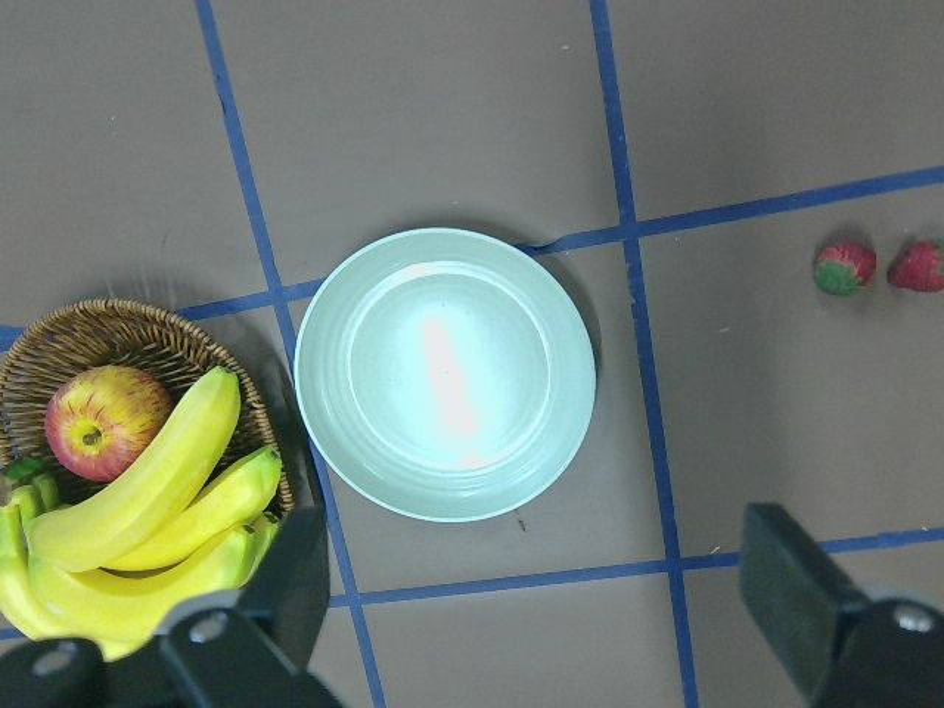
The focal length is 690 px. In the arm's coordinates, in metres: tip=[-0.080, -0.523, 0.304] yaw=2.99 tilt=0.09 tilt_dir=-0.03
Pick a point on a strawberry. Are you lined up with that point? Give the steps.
Strawberry: at (844, 269)
Spot straight below the gripper: (553, 315)
Error right in the picture ≈ 0.168 m
Error up in the picture ≈ 0.029 m
Picture right, in the arm's axes = (cos(yaw), sin(yaw)) = (cos(2.99), sin(2.99)) = (-0.989, 0.151)
Picture up, in the arm's axes = (-sin(yaw), cos(yaw)) = (-0.151, -0.989)
Move = error right * picture right + error up * picture up = 0.168 * (-0.989, 0.151) + 0.029 * (-0.151, -0.989) = (-0.171, -0.003) m
Target = tip + move = (-0.080, -0.523) + (-0.171, -0.003) = (-0.251, -0.526) m
Length of the move = sqrt((-0.171)^2 + (-0.003)^2) = 0.171 m
Lined up (within 0.02 m)? 0.171 >= 0.02, so no
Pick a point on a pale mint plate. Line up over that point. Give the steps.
Pale mint plate: at (447, 375)
Spot straight below the gripper: (553, 315)
Error right in the picture ≈ -0.070 m
Error up in the picture ≈ -0.043 m
Picture right, in the arm's axes = (cos(yaw), sin(yaw)) = (cos(2.99), sin(2.99)) = (-0.989, 0.151)
Picture up, in the arm's axes = (-sin(yaw), cos(yaw)) = (-0.151, -0.989)
Move = error right * picture right + error up * picture up = -0.070 * (-0.989, 0.151) + (-0.043) * (-0.151, -0.989) = (0.076, 0.032) m
Target = tip + move = (-0.080, -0.523) + (0.076, 0.032) = (-0.004, -0.491) m
Length of the move = sqrt(0.076^2 + 0.032^2) = 0.082 m
Lined up before moving (within 0.02 m)? 0.082 >= 0.02, so no
